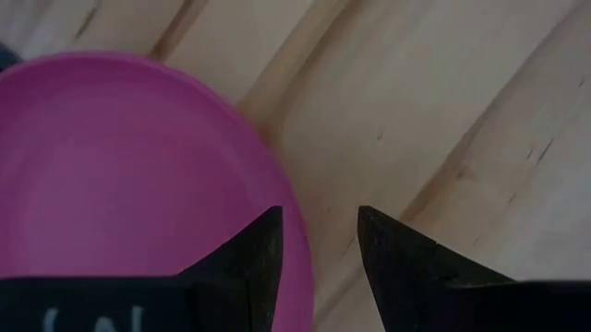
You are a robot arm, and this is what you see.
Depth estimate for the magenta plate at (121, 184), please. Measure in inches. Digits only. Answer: 5.8
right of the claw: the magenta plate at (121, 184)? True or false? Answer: False.
